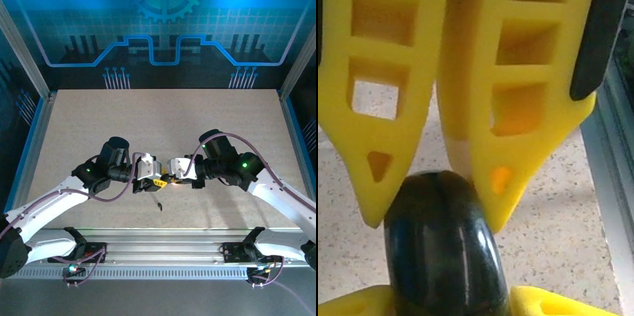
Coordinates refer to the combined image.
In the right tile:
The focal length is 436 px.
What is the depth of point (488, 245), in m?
0.08
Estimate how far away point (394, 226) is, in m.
0.08
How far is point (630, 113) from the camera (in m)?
0.40
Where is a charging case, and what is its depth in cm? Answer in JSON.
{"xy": [447, 310], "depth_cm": 7.0}
